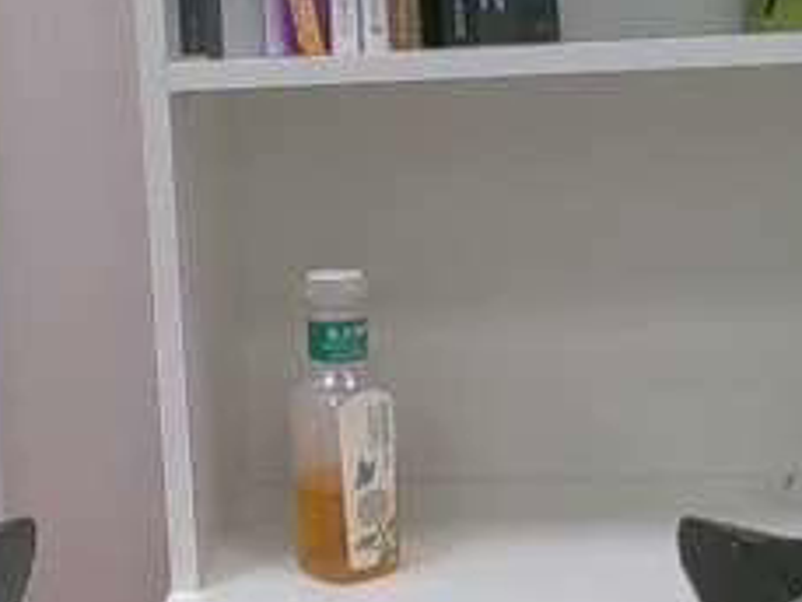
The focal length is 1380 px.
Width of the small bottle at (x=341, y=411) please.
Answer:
It's about 6.7 cm across.
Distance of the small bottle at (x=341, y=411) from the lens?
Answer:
That's 89.3 cm.
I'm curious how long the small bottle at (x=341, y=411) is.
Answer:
Roughly 20.5 cm.
